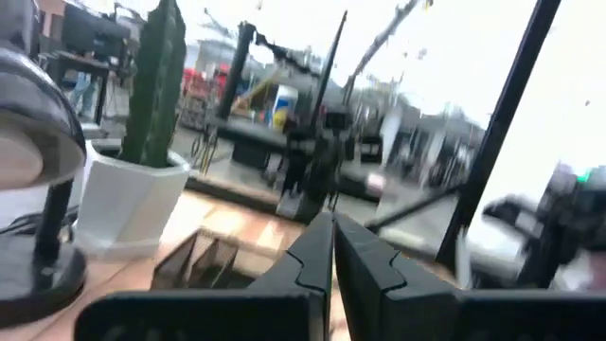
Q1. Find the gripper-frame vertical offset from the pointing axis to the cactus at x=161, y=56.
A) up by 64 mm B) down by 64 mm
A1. A

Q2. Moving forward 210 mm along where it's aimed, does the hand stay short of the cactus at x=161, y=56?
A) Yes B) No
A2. A

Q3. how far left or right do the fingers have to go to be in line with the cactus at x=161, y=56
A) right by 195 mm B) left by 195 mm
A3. B

